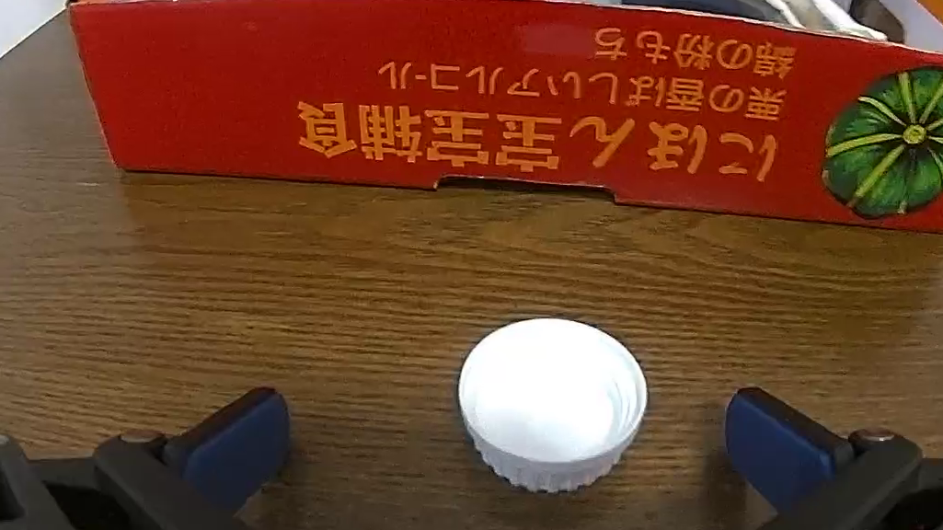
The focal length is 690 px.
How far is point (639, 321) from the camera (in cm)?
18.7
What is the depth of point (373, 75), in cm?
20.1
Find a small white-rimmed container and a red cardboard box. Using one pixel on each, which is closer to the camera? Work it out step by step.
Small white-rimmed container: pixel (555, 394), depth ~ 14.5 cm
Red cardboard box: pixel (657, 108), depth ~ 19.9 cm
Compare the depths: 14.5 < 19.9
Closer: small white-rimmed container
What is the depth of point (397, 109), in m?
0.209
